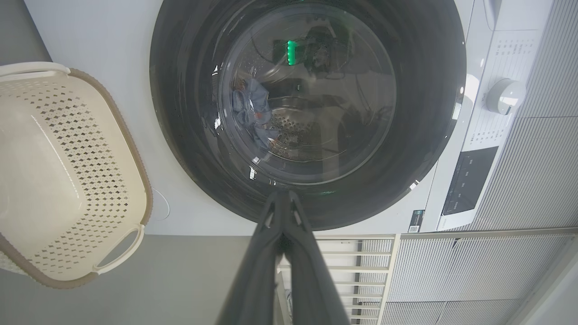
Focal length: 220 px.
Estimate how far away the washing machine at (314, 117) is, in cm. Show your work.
Real span ≈ 61.8 cm
Edge pixels: (157, 117), (513, 117)
Span in pixels = 513 − 157 = 356 px
Distance from the camera = focal length × real span ÷ span in pixels = 220 × 61.8 ÷ 356 = 38.2 cm
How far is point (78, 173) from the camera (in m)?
0.423
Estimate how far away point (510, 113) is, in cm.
35.6
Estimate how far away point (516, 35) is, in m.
0.309
